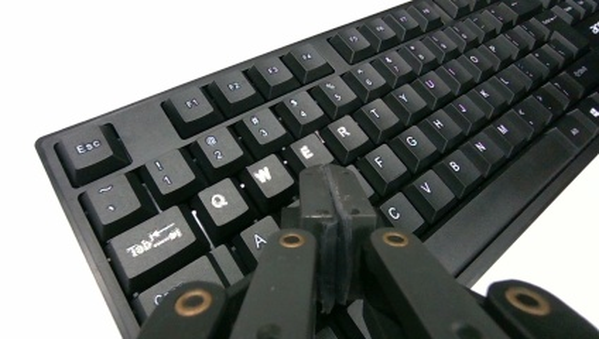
Give me the range from the camera to the spot at pixel (571, 43).
~18.7 cm.

Depth of the spot at pixel (230, 151) from the viewer?
~11.1 cm.

At what distance from the camera does the spot at pixel (435, 158) appear?
~13.4 cm.

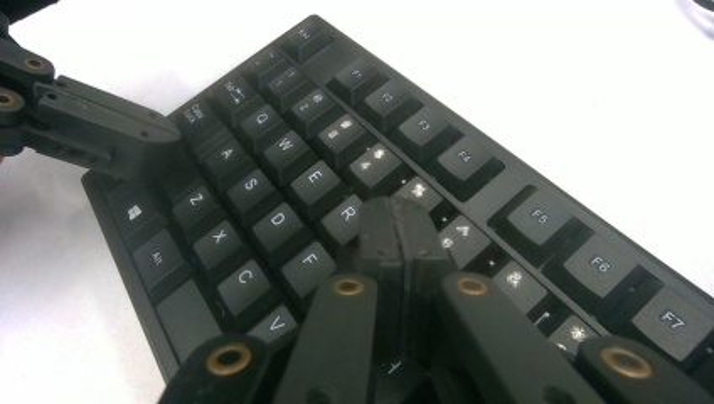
Give me the range from the camera to the spot at pixel (189, 224).
~12.7 cm.

Depth of the spot at pixel (172, 308) from the viewer?
~11.5 cm.

At what distance from the camera does the spot at pixel (263, 285) appear?
~11.1 cm.

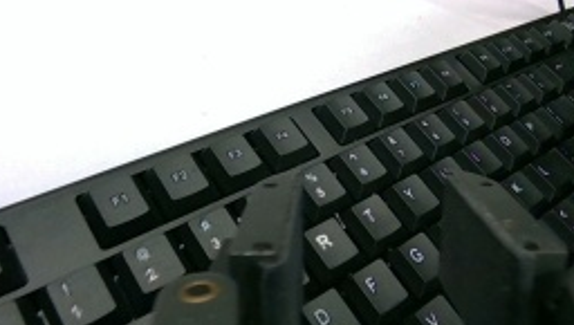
Give me the range from the camera to the spot at pixel (106, 59).
~20.7 cm.

Depth of the spot at pixel (445, 45) from the viewer?
~26.2 cm.

At what distance from the camera does the spot at pixel (39, 61) appear?
~19.9 cm.

